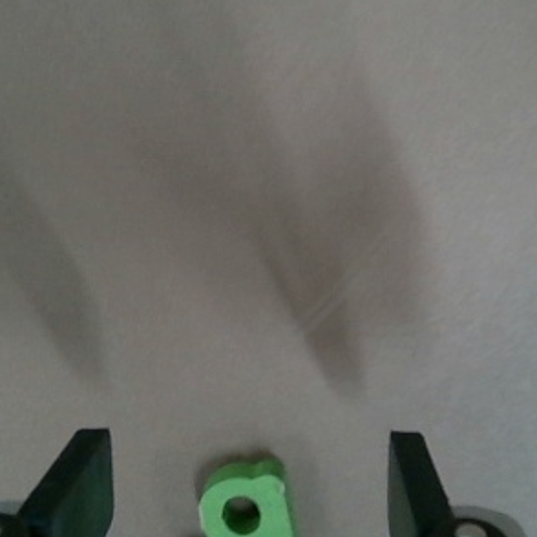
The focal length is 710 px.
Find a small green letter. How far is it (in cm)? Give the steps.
Location: (243, 506)
Edge pixels: (203, 528), (290, 516)
Size in the image = √((290 - 203)² + (528 - 516)²) = 88 px
Physical size ≈ 2.4 cm
Distance from the camera = focal length · physical size / size in the image = 710 · 2.4 / 88 = 19.4 cm
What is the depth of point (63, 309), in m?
0.186
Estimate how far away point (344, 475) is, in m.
0.194
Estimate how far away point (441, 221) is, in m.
0.176
